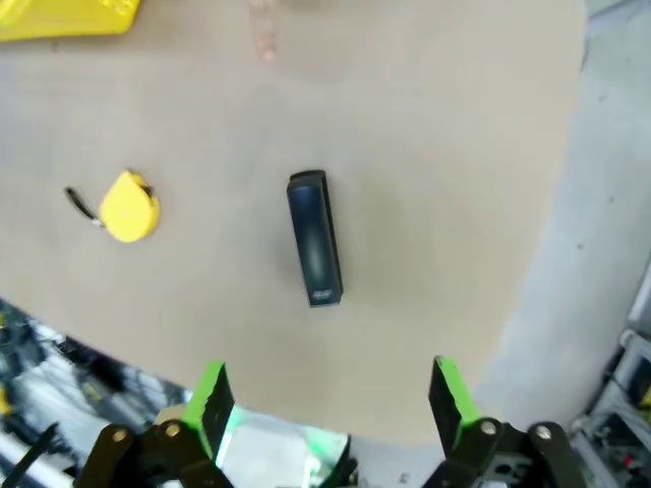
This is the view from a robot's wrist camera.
Query: Which lies at a shorter distance from the camera: the yellow tape measure seen at x=127, y=206 or the spot at x=422, y=388?
1: the yellow tape measure seen at x=127, y=206
2: the spot at x=422, y=388
Result: 1
Query: Which lies at a shorter distance from the camera: the spot at x=42, y=199 or the black stapler seen at x=313, y=239?
1: the black stapler seen at x=313, y=239
2: the spot at x=42, y=199
Result: 1
Query: Which lies at a shorter distance from the camera: the spot at x=84, y=49 or the spot at x=105, y=399?
1: the spot at x=84, y=49
2: the spot at x=105, y=399
Result: 1
Query: Which lies at a shorter distance from the camera: the spot at x=197, y=419 or the spot at x=108, y=238?
1: the spot at x=108, y=238
2: the spot at x=197, y=419
Result: 2
